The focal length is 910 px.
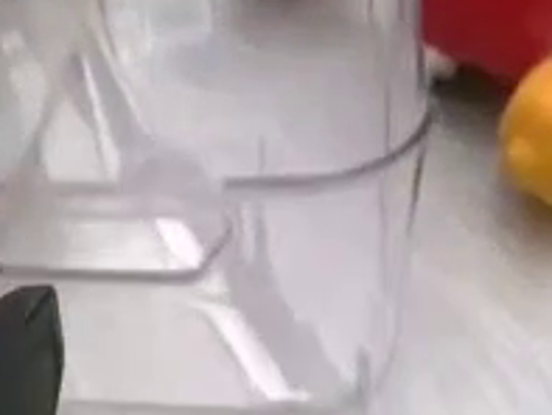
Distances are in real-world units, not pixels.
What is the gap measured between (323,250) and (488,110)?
0.105 metres

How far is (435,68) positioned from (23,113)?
7.21 inches

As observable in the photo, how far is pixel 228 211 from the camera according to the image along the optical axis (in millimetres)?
210

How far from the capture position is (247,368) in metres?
0.294

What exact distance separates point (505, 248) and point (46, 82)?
0.717 ft

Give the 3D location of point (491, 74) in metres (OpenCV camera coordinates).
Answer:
(0.086, -0.054, 0.365)

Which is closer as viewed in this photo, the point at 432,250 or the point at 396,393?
the point at 396,393

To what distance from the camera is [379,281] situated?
31.8cm

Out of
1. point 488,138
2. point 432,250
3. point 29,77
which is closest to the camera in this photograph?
point 432,250

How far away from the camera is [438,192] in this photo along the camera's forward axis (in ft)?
1.147

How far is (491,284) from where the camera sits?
31.5cm

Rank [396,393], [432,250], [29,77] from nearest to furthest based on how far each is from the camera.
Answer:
[396,393], [432,250], [29,77]

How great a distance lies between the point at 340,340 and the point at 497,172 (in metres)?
0.102

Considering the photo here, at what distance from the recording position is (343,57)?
0.417m

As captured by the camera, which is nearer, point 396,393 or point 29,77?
point 396,393

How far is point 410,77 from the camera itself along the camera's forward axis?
0.402m

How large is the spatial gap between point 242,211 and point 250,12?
259 mm

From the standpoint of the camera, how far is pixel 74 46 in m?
0.436

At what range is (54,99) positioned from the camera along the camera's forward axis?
405mm

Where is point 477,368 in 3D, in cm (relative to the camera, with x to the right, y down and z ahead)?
(6.3, 5.0, 29.1)

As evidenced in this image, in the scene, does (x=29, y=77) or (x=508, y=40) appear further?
(x=29, y=77)

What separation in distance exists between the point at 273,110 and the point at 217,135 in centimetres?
2.8

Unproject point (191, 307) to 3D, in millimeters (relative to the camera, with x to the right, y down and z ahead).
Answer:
(-29, 34, 314)
